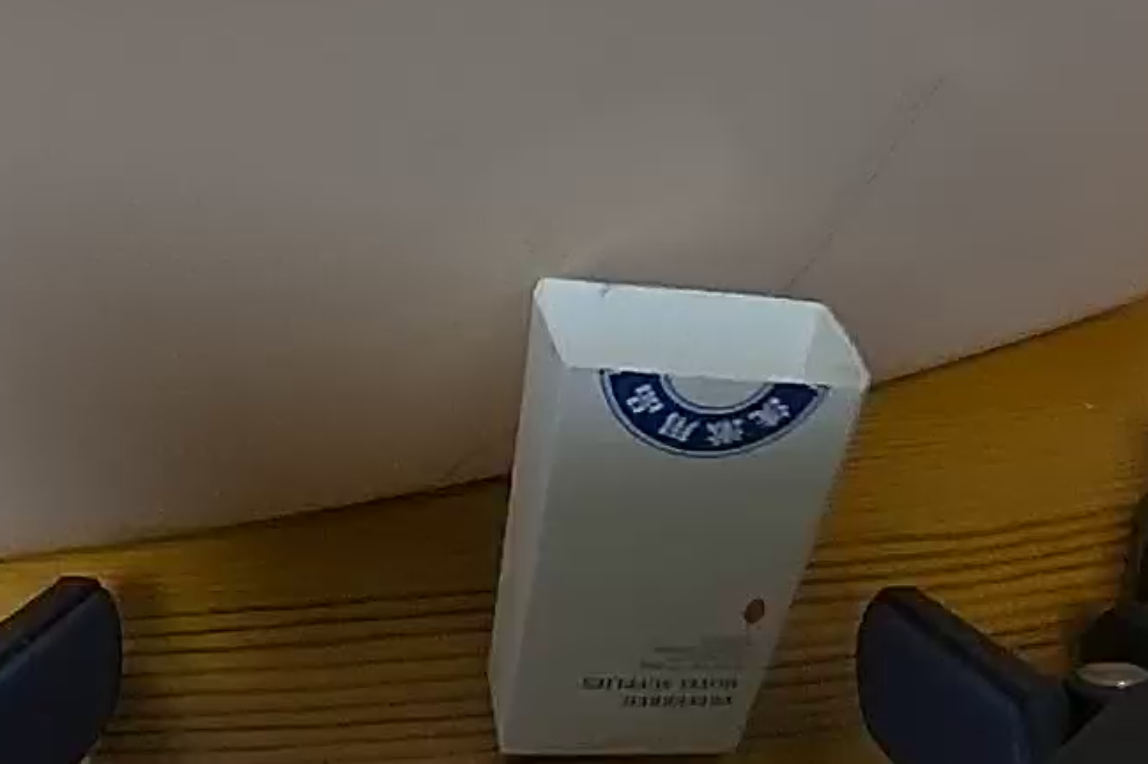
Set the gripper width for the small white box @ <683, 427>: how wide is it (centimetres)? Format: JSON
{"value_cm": 3.3}
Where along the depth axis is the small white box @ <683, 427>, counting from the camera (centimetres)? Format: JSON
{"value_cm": 12.9}
